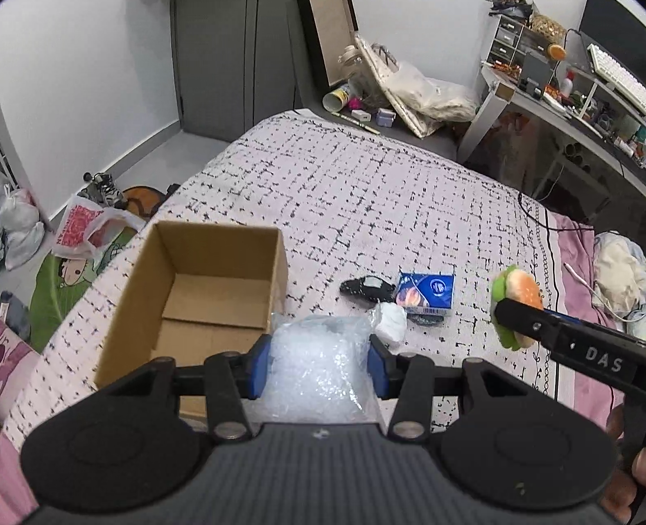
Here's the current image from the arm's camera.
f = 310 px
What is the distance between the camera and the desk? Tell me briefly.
Around 47.0 cm.
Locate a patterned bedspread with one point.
364,200
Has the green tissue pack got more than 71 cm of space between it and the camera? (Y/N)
This image doesn't seem to have a green tissue pack in it.
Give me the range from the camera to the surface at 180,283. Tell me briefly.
I'd estimate 36.6 cm.
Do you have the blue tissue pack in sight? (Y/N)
Y.
